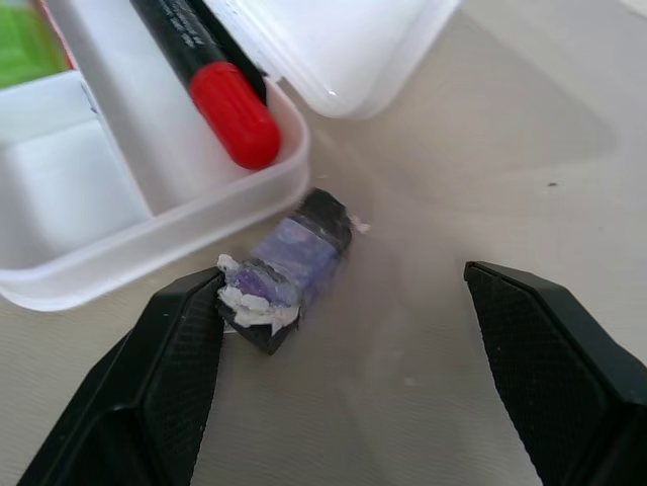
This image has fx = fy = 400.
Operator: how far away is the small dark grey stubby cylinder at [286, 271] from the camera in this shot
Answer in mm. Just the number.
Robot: 89
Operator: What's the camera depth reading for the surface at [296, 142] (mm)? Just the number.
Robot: 108
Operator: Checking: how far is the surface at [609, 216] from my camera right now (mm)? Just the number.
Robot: 121
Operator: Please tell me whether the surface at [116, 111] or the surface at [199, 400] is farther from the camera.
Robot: surface at [116, 111]
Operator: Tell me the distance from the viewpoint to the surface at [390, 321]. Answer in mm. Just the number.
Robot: 98
